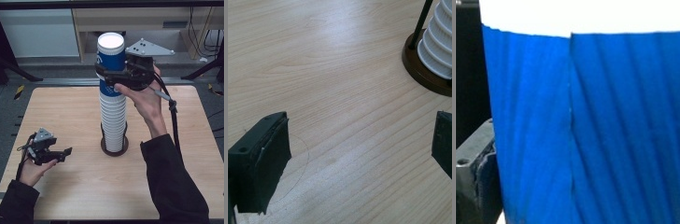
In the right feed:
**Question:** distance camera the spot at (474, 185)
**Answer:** 0.07m

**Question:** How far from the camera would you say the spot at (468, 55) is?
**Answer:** 1.30m

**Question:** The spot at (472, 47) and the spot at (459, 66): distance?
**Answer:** 0.11m

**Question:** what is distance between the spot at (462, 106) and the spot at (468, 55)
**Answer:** 0.26m

